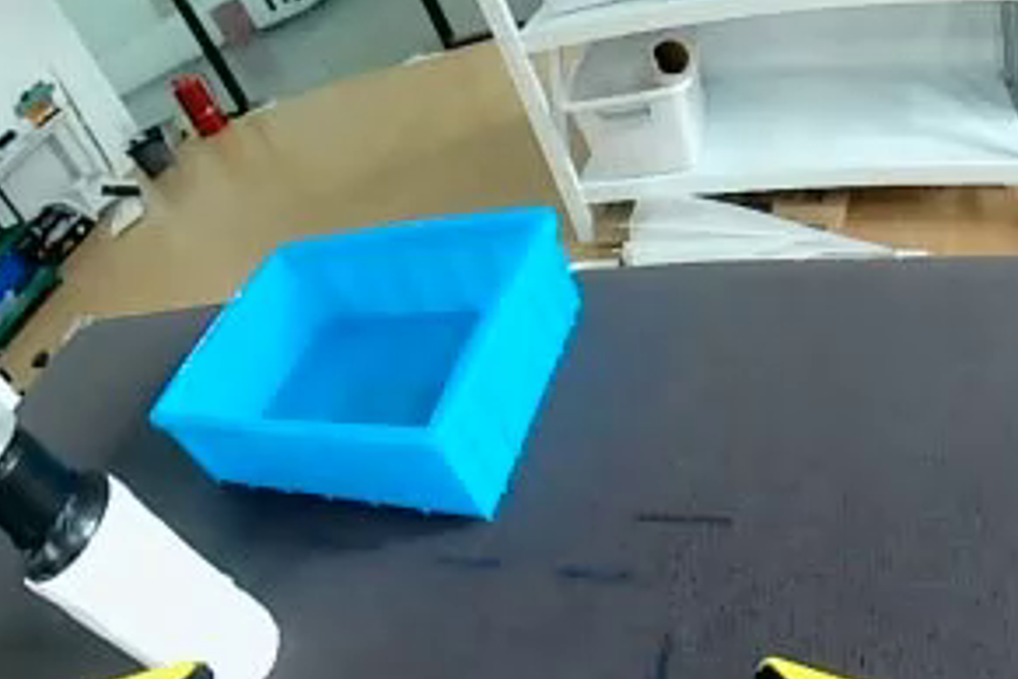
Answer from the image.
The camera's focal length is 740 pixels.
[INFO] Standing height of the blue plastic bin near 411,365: 7.1 centimetres
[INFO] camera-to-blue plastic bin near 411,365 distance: 47.8 centimetres
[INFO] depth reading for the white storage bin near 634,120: 149.3 centimetres
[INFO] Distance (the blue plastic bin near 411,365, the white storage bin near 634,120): 122.4 centimetres
